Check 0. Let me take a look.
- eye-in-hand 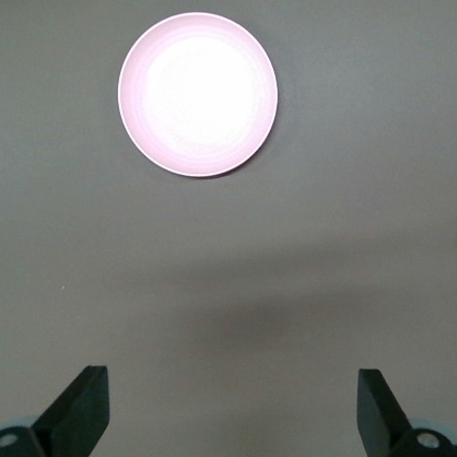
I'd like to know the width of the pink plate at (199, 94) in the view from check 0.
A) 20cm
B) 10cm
A) 20cm
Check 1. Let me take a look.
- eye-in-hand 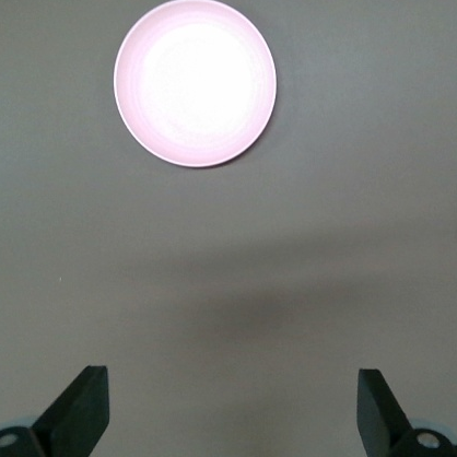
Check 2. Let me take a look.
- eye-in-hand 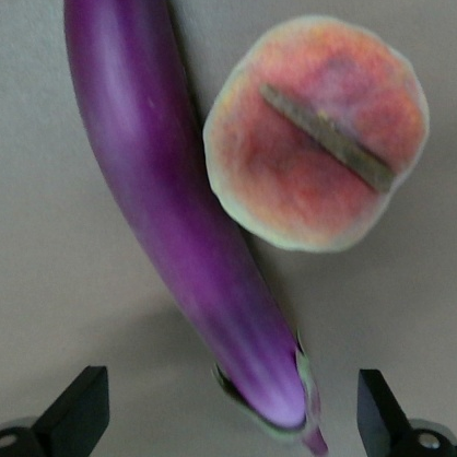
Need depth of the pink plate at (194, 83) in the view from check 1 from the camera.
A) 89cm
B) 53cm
B) 53cm
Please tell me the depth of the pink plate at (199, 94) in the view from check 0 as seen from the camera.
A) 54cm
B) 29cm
A) 54cm
